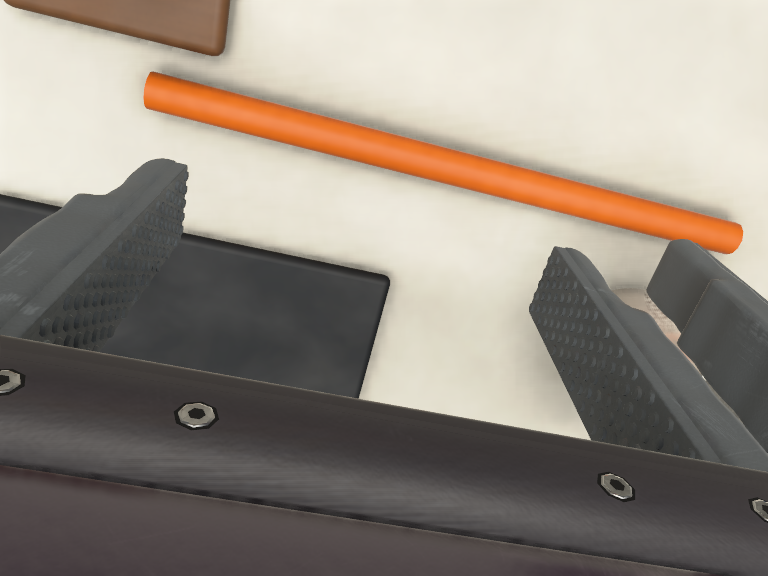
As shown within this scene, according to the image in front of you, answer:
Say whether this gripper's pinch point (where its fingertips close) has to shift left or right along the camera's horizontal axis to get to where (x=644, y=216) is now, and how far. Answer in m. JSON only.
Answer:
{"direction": "right", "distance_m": 0.126}

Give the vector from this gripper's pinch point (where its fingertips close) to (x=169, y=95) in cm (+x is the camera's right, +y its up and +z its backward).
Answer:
(-8.6, 6.7, -6.9)

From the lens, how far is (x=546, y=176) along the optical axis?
0.912 ft

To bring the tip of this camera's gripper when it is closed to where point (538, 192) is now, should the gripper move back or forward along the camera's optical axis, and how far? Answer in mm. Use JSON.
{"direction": "forward", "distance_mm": 91}

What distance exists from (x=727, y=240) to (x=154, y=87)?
269 mm

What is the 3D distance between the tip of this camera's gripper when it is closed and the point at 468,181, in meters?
0.104

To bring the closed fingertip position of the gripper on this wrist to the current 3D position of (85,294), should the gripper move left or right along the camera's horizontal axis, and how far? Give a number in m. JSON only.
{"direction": "left", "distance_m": 0.051}

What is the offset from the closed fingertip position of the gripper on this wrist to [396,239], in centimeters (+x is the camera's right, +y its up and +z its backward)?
(1.1, 1.0, -11.8)

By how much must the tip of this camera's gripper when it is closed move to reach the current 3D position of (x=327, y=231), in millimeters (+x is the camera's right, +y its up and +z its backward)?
(-24, 14, -115)

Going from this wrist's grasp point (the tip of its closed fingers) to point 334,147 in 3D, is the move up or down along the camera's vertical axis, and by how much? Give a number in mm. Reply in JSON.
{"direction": "up", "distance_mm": 48}

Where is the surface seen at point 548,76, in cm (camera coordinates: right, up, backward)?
(7.3, 9.4, -26.8)

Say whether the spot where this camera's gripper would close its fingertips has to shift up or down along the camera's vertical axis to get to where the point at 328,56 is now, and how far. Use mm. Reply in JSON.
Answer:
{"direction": "up", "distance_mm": 87}

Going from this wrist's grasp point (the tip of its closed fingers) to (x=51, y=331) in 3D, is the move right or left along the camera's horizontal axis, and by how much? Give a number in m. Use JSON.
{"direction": "left", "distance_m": 0.051}

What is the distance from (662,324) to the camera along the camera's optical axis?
11.05 inches

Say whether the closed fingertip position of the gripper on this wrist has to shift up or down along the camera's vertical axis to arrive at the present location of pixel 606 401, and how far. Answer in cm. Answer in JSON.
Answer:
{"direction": "down", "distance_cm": 4.0}

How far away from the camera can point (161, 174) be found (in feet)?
0.524

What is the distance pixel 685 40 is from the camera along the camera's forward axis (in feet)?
0.859

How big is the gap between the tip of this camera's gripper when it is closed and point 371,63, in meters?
0.116
